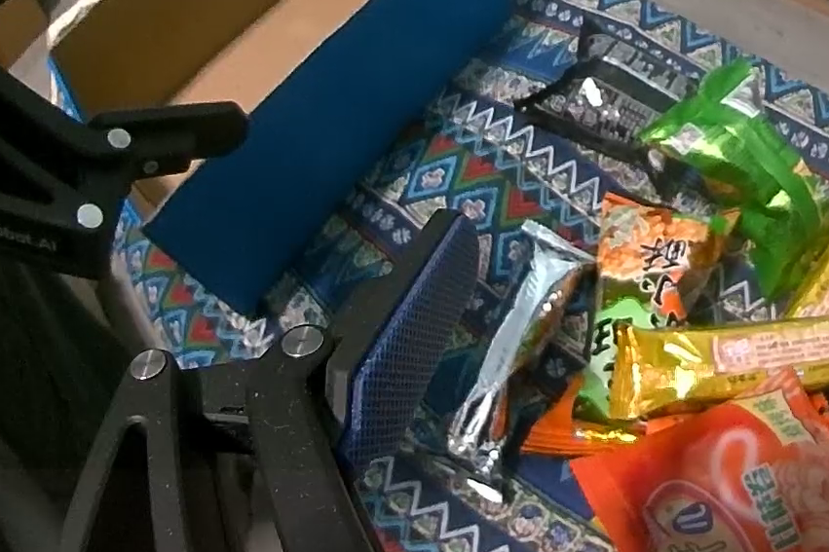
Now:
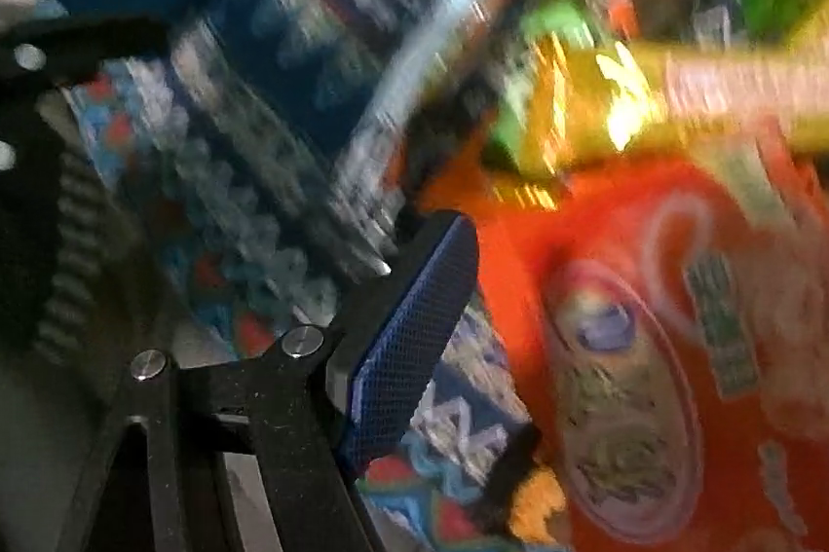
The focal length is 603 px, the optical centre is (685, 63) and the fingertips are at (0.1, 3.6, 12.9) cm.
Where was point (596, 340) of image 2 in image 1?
[685, 526]
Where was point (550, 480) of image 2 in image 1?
out of view
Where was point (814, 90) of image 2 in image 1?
[818, 343]
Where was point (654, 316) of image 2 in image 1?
[723, 507]
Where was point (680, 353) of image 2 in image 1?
[744, 527]
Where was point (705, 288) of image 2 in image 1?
[757, 485]
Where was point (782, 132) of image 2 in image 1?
[798, 377]
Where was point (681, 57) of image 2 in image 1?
[722, 336]
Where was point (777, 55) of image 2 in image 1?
[790, 319]
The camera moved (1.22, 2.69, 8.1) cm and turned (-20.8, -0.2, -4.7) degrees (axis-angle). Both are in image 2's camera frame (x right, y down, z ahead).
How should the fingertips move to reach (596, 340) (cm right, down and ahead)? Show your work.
Same point in image 1: (685, 526)
Lens distortion: too large to triangulate
Depth by eye ≈ 13.5 cm
Right of the camera ≈ -2.2 cm
Down from the camera ≈ 6.8 cm
Offset = (right, down, depth) - fingertips = (-2.2, 6.8, 13.5) - (0.1, 3.6, 12.9) = (-2.3, 3.2, 0.6) cm
If I closed now, would that point be between the fingertips? no
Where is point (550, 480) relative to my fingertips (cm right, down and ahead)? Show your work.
Same point in image 1: out of view, so can't triangulate
Depth by eye ≈ 15.0 cm
Right of the camera ≈ -4.1 cm
Down from the camera ≈ 12.9 cm
Offset = (right, down, depth) - fingertips = (-4.1, 12.9, 15.0) - (0.1, 3.6, 12.9) = (-4.2, 9.3, 2.1) cm
If I closed now, would that point be between the fingertips? no
